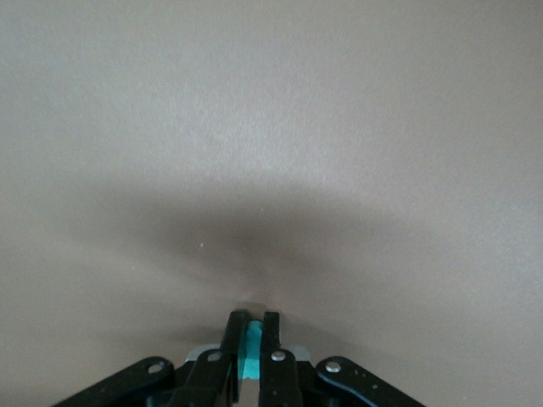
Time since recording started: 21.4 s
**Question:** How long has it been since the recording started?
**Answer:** It has been 21.4 seconds since the recording started.

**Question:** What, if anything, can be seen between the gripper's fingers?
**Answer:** Something teal is between the fingers.

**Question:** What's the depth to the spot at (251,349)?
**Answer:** Around 148 millimeters.

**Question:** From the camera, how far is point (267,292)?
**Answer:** Around 161 millimeters.

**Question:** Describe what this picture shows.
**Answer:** A black gripper with something teal between its fingertips is seen in front of a plain greyish surface with a soft shadow on it.

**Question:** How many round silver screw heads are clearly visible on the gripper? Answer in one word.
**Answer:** Four

